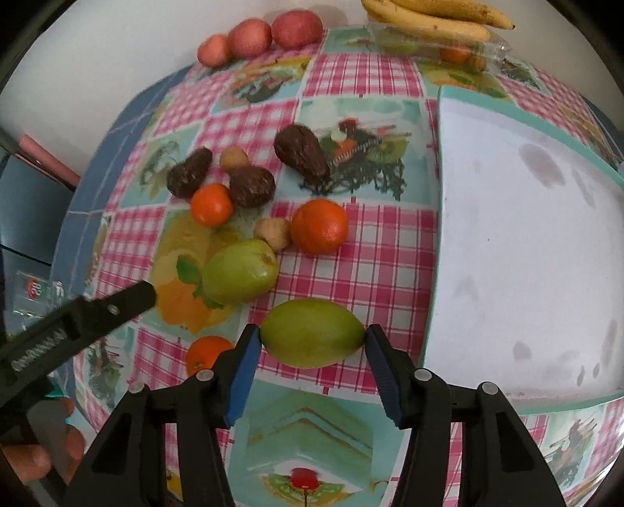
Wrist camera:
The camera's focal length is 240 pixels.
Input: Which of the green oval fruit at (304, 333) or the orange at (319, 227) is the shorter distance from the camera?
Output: green oval fruit
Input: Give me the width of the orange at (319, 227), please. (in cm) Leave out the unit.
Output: 3.4
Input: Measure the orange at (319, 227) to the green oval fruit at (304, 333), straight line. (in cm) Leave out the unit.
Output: 5.9
